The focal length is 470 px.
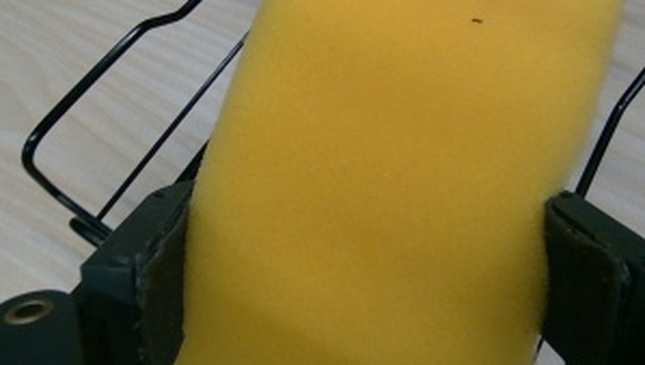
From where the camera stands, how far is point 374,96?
0.088 m

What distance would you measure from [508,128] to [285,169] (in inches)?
1.65

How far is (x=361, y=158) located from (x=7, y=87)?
0.199 m

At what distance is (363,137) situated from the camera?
0.286 ft

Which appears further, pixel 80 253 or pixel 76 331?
pixel 80 253

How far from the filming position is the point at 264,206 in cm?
8.7

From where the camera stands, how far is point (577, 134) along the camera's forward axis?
0.295 ft

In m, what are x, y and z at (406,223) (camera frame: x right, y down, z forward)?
(0.015, 0.008, 0.087)

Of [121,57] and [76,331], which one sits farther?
[121,57]

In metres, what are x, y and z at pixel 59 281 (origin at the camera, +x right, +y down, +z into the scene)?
(-0.101, 0.038, 0.177)

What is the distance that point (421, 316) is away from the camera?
85 millimetres

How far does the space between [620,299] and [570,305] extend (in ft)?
0.041

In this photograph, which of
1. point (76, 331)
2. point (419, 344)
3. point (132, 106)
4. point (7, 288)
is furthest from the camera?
point (132, 106)

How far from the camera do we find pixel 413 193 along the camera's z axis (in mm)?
87

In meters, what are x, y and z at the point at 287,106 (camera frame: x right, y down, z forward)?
(-0.006, -0.014, 0.088)

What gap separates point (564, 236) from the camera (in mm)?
82

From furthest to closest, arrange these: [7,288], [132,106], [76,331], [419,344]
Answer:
1. [132,106]
2. [7,288]
3. [419,344]
4. [76,331]

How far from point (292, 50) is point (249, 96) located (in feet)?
0.039

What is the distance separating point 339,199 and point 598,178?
15.0cm

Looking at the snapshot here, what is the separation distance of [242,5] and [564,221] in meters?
0.189

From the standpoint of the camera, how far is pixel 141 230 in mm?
75

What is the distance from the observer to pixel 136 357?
68 millimetres

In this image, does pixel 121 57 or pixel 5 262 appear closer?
pixel 5 262
